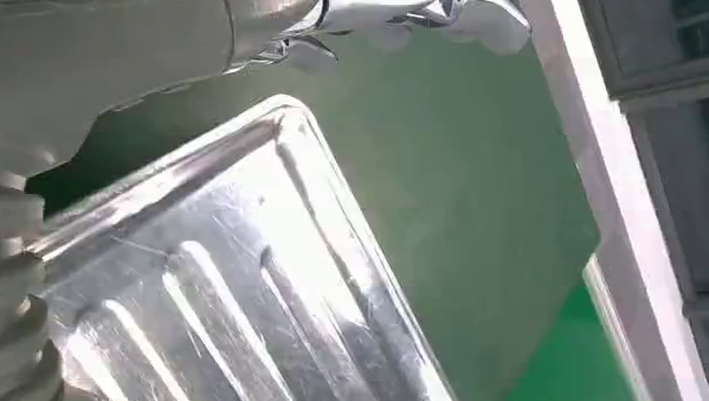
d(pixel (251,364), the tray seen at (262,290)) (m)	0.04
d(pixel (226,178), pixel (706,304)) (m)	2.89
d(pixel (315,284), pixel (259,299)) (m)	0.03
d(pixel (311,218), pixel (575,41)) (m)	2.16
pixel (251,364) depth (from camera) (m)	0.26
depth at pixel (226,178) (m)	0.26
